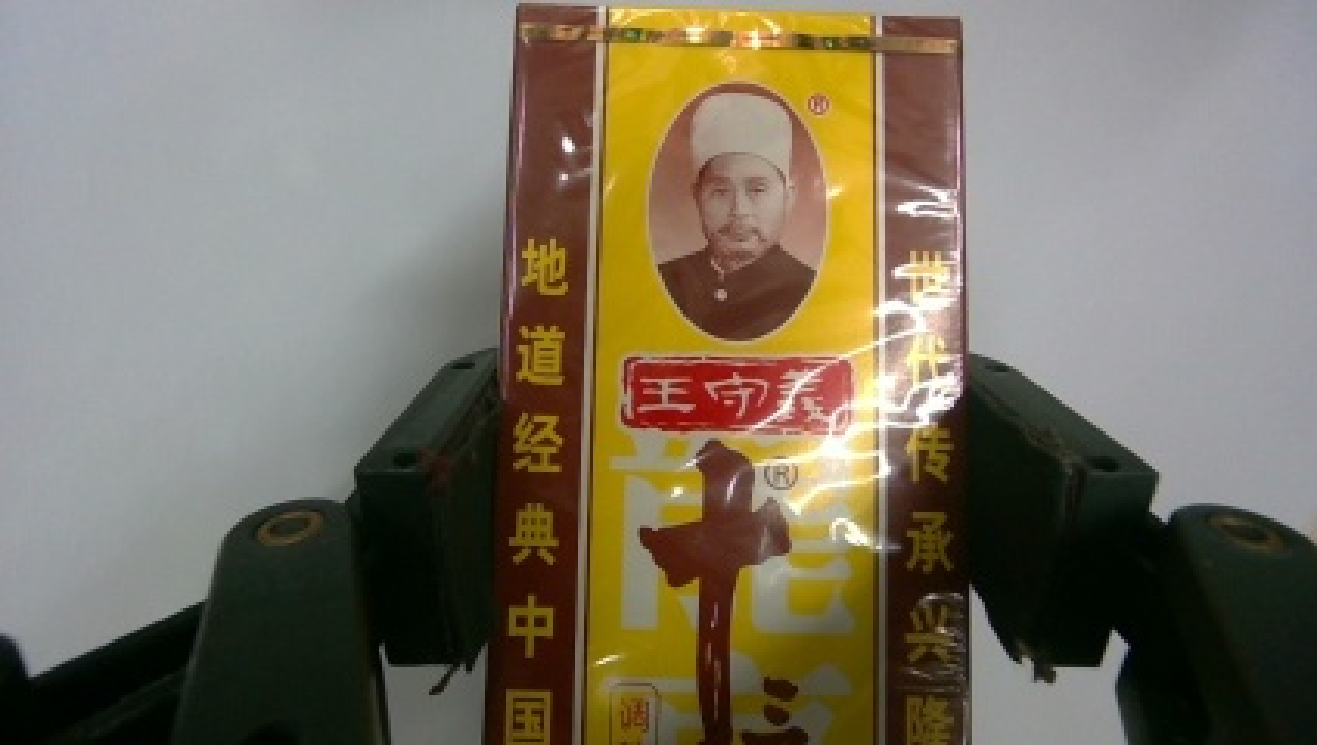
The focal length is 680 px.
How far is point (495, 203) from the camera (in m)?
0.16
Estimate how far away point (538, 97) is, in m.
0.08
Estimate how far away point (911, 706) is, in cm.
7.5
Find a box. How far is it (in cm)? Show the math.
Position in the image: (731, 386)
Opposite edges: (501, 375), (961, 375)
Size in pixels = 961 - 501 = 460 px
True size ≈ 5.4 cm
Depth = focal length · true size / size in pixels = 680 · 5.4 / 460 = 8.0 cm
